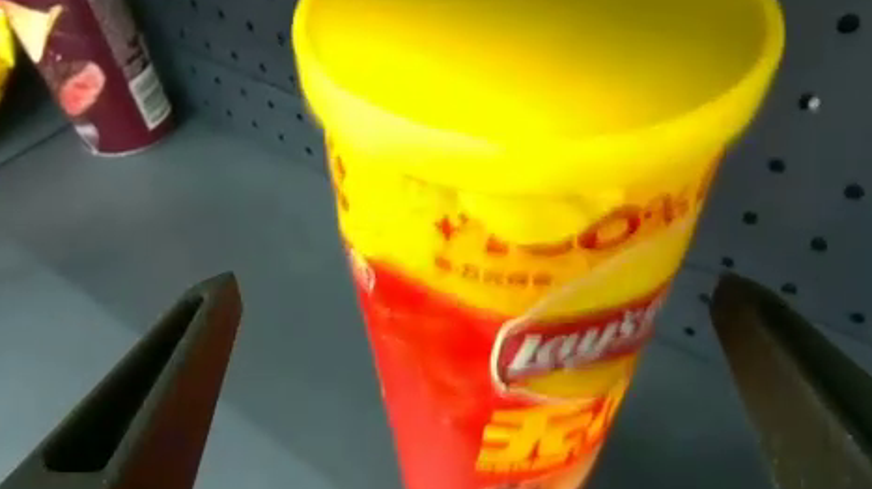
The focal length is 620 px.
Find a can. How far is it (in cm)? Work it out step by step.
Location: (81, 38)
Edge pixels: (45, 77), (134, 23)
Span in the image = √((134 - 45)² + (77 - 23)²) = 104 px
Real span ≈ 6.2 cm
Depth = focal length · real span / span in the image = 620 · 6.2 / 104 = 37.0 cm
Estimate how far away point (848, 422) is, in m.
0.083
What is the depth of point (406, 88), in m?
0.075
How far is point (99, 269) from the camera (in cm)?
34.9
